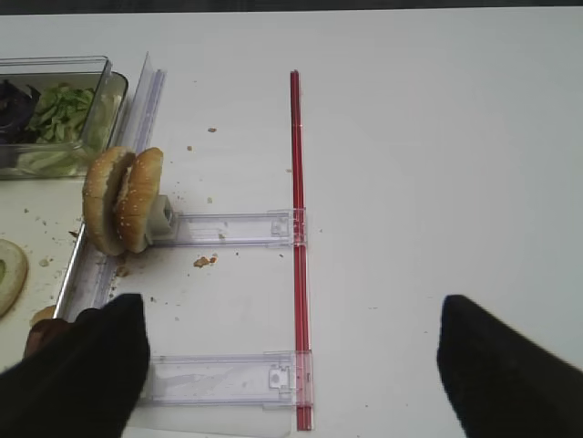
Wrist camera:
Input: What depth does the camera see the upright bun halves seen at [121, 199] at?
[A] 2.6 inches [B] 7.7 inches [C] 4.5 inches [D] 13.4 inches
Output: [D]
Input: I need to line up with the upright bun halves seen at [121, 199]. How far sideways?
[A] left 5.1 inches [B] right 5.1 inches
Output: [A]
